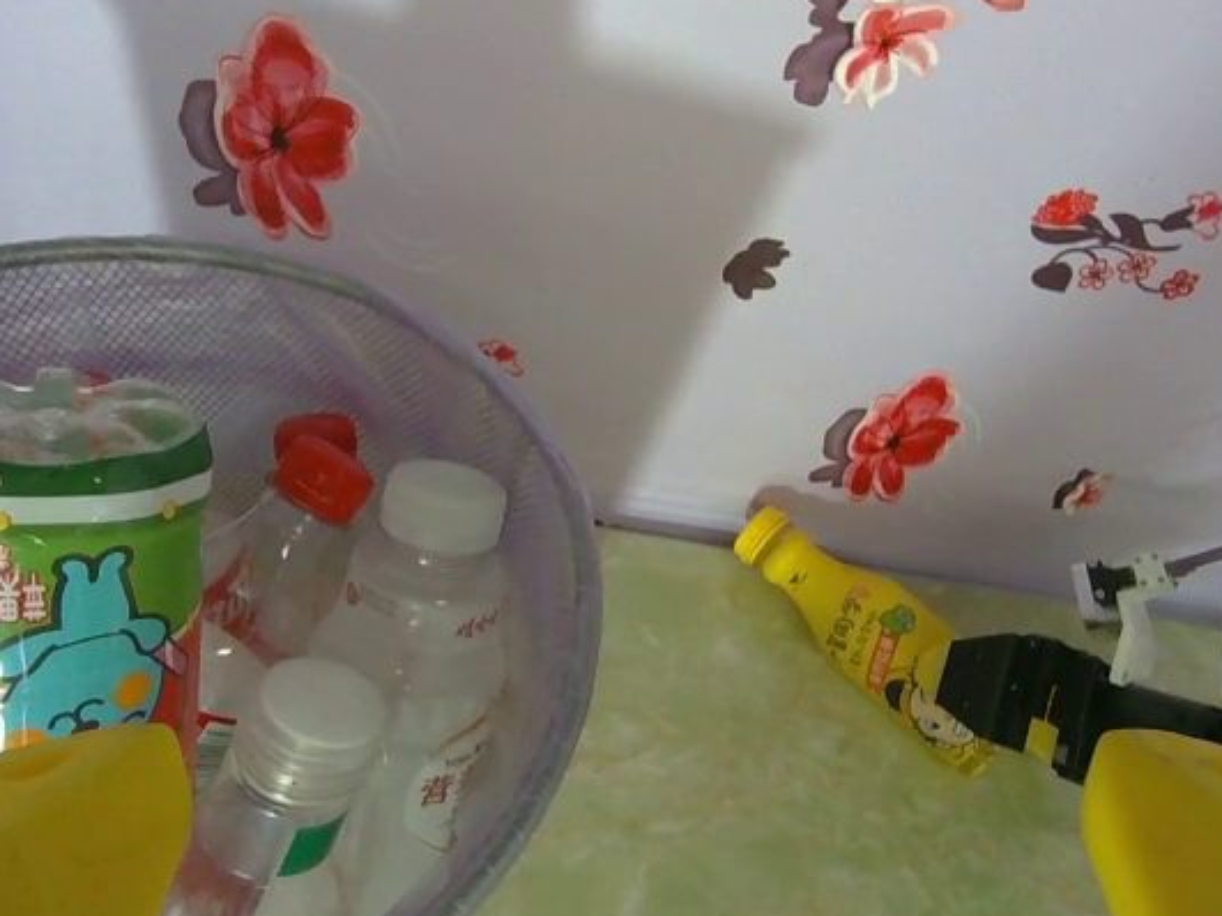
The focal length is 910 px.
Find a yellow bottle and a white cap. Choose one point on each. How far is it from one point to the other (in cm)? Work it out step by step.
Yellow bottle: pixel (882, 636), depth ≈ 56.1 cm
White cap: pixel (443, 505), depth ≈ 29.1 cm
Offset across the image ≈ 24.2 cm
Depth offset = 56.1 − 29.1 = 27.0 cm
Straight-line distance = √(offset across the image² + depth offset²) = √(24.2² + 27.0²) = 36.3 cm
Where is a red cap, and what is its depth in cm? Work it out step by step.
Position in the image: (318, 475)
Edges: (283, 456), (362, 503)
Size in the image = √((362 − 283)² + (503 − 456)²) = 92 px
Physical size ≈ 3.2 cm
Distance from the camera = focal length × physical size / size in the image = 910 × 3.2 / 92 = 31.7 cm
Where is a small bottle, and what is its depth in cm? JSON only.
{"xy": [304, 751], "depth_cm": 25.0}
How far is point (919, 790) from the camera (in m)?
0.558
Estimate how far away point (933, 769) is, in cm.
56.9
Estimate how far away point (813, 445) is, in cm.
61.8
